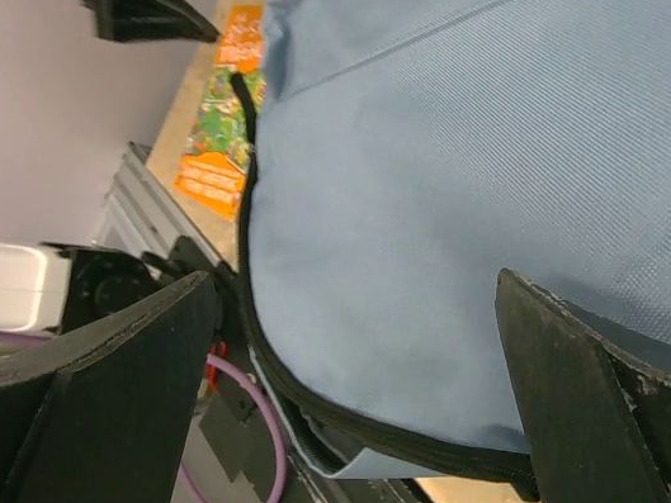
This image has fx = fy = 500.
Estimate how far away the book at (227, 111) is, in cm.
51.2
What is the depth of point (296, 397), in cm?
23.1
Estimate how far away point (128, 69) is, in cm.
58.8
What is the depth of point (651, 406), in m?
0.07
